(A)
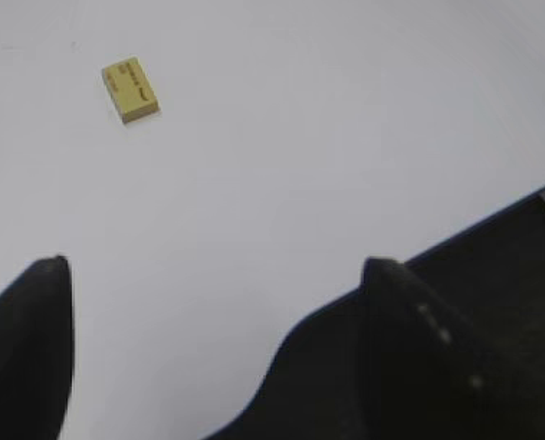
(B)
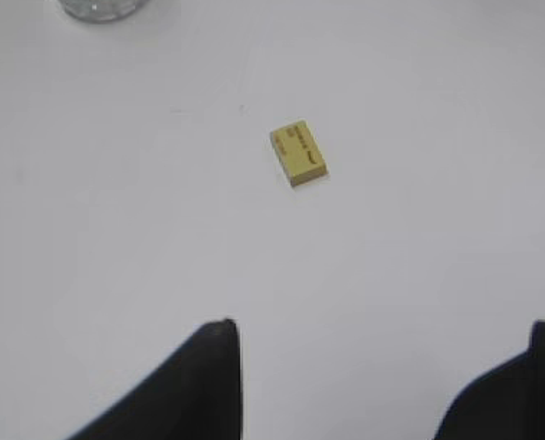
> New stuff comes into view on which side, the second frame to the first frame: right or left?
right
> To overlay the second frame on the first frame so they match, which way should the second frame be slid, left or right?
left
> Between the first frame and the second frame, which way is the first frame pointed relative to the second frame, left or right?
right
